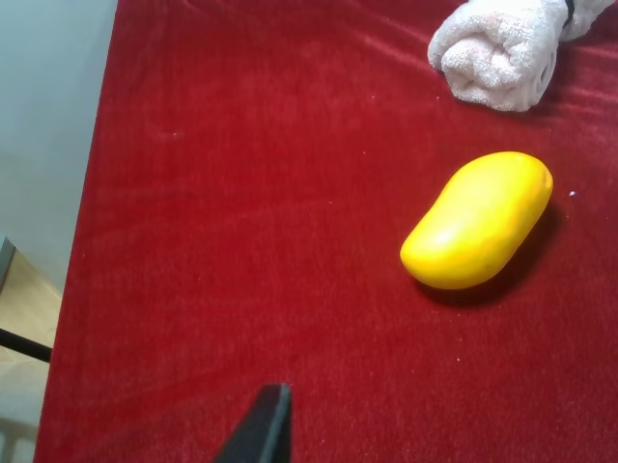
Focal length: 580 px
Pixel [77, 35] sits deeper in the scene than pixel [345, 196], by 23.1 centimetres.
